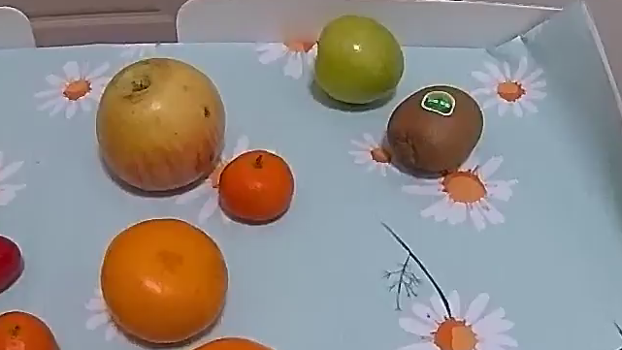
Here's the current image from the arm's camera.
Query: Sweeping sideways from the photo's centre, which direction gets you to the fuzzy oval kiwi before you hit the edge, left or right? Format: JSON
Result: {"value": "right"}
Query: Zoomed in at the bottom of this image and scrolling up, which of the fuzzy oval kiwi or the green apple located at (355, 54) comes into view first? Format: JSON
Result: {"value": "the fuzzy oval kiwi"}
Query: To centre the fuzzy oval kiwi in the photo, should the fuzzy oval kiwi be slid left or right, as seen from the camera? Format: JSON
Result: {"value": "left"}
